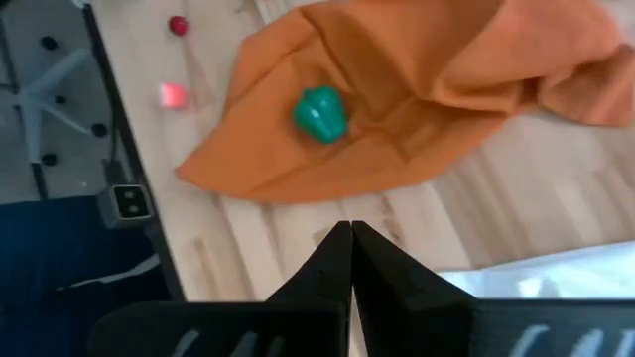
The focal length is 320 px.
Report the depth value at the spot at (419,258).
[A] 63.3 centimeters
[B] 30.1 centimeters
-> [B] 30.1 centimeters
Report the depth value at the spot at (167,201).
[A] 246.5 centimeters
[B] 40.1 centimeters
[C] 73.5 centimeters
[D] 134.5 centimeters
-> [B] 40.1 centimeters
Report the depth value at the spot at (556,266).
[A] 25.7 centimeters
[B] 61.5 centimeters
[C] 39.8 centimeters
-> [A] 25.7 centimeters
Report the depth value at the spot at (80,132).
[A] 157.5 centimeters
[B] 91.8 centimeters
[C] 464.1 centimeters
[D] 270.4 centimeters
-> [A] 157.5 centimeters
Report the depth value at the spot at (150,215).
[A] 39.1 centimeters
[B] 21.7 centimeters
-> [A] 39.1 centimeters
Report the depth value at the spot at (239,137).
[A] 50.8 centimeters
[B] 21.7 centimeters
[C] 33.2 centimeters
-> [C] 33.2 centimeters
